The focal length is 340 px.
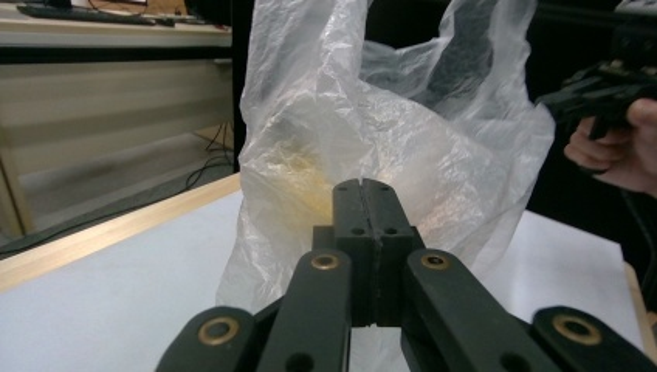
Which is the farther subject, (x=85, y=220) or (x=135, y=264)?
(x=85, y=220)

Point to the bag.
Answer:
(372, 130)

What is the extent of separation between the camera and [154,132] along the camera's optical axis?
1.63 meters

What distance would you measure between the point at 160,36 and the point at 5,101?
608 mm

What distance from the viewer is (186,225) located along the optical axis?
0.41m

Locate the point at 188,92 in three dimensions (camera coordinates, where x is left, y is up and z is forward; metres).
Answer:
(0.723, 0.484, 1.724)

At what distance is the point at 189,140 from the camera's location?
2.29m

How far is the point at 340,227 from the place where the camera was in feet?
0.28

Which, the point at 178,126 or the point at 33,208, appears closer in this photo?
the point at 33,208

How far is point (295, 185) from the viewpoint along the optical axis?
14.5cm

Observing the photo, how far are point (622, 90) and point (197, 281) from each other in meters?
0.43

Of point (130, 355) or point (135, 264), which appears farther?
point (135, 264)

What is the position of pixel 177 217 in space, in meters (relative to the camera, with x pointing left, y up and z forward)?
(0.189, -0.039, 0.418)

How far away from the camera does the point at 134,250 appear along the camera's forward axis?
35.5cm

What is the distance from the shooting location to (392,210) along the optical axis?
0.09 m

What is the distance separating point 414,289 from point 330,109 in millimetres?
92

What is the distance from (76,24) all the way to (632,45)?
60.70 inches

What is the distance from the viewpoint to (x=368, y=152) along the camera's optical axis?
0.14m
